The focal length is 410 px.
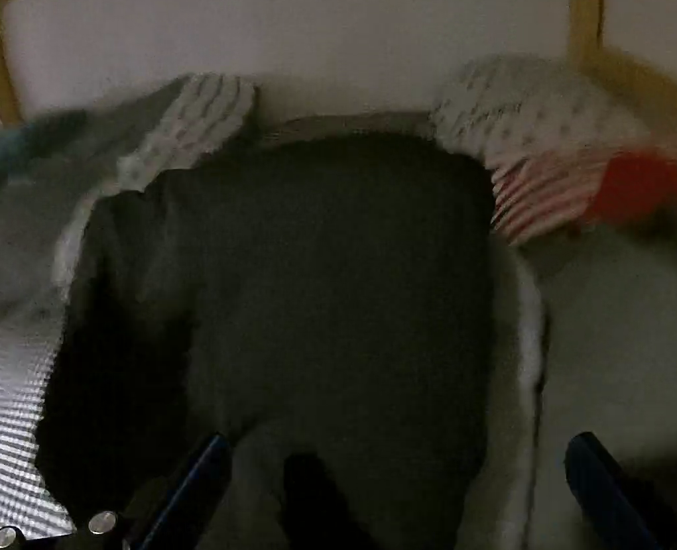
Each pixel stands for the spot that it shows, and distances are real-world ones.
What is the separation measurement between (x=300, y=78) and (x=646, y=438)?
106.3 cm

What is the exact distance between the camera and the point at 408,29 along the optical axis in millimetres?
870

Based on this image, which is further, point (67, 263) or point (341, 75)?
point (341, 75)

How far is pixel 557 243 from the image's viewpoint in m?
0.321

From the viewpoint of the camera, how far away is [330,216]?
221 mm

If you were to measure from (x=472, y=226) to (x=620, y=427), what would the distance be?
150 mm

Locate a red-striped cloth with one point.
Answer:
(600, 188)

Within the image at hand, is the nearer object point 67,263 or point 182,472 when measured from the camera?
point 182,472

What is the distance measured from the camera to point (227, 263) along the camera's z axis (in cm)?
21.7

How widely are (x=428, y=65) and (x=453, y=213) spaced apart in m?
0.860

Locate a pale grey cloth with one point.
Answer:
(666, 347)

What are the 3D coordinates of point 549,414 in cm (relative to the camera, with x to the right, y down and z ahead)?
(12.7, 8.3, 21.6)

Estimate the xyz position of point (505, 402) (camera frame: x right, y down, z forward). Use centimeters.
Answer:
(9.5, 7.3, 21.5)

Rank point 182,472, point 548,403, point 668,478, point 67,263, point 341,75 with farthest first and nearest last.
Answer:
point 341,75 → point 67,263 → point 548,403 → point 668,478 → point 182,472

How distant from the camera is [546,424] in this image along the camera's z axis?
8.40 inches

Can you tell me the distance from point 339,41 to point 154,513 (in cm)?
105.7

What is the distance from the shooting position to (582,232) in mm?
319

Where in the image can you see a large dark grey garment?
(302, 294)

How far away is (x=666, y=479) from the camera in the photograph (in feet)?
0.466

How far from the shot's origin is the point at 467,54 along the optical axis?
0.884m
